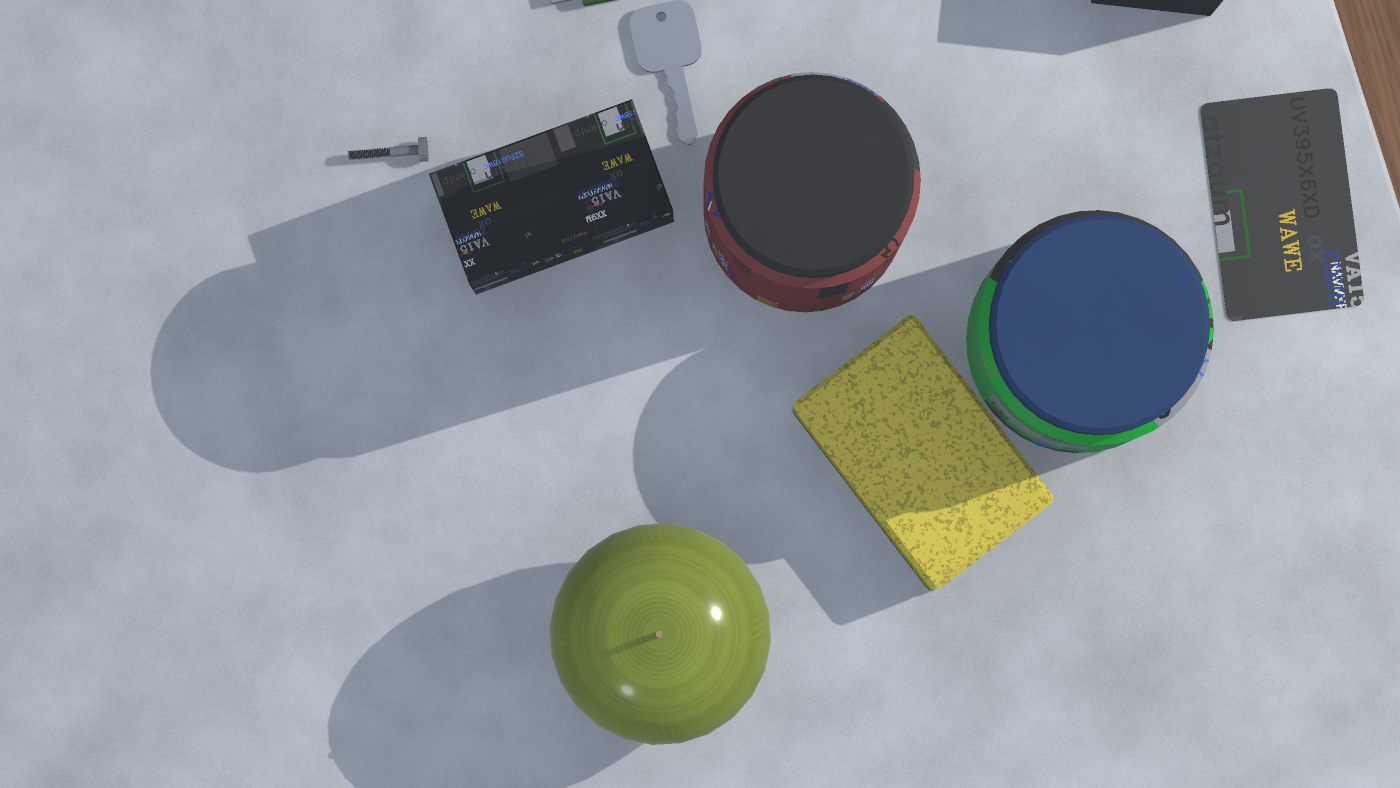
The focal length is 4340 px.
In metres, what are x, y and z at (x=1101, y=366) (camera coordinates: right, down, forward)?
(0.147, -0.010, 1.592)

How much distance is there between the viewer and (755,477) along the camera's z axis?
168.8 centimetres

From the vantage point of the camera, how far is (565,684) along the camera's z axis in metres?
1.63

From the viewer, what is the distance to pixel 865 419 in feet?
5.45

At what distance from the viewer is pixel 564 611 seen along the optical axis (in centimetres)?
162.7

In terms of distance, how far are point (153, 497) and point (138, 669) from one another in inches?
2.64

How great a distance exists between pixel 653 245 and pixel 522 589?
0.471ft

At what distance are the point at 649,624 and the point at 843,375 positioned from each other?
130 millimetres

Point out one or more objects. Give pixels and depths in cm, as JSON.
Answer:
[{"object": "box", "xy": [552, 197], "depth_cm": 164.3}, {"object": "jar", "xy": [809, 191], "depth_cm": 154.8}]

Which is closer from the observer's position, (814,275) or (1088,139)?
(814,275)

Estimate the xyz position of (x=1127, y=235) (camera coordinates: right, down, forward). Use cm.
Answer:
(15.7, -5.8, 159.4)

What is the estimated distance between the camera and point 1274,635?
1685mm

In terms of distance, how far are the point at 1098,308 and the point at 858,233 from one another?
0.10 metres

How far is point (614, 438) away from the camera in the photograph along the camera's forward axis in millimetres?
1689

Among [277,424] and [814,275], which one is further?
[277,424]

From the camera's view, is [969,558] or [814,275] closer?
[814,275]

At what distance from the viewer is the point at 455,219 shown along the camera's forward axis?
5.390 ft

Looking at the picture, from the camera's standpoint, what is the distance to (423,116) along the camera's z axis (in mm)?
1696
